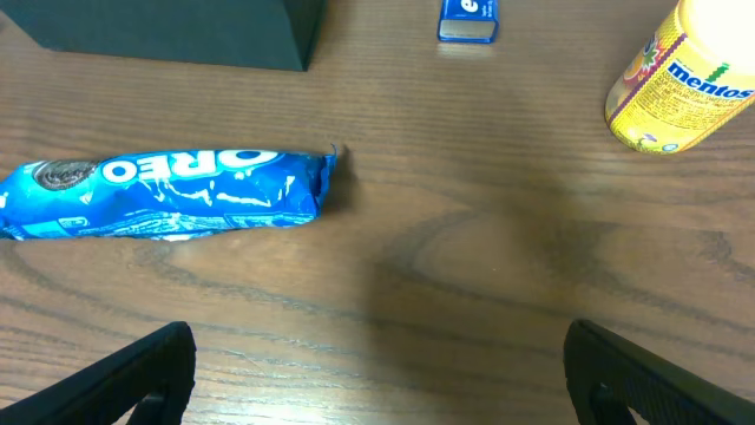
Scanning the gripper left-to-right across the camera view, does it line up with the small blue packet at column 467, row 25 before or after crossing where it is now? -> After
Scanning the image left to right, which of the small blue packet at column 467, row 25 or the blue snack packet at column 179, row 195 would the arm reach last? -> The small blue packet
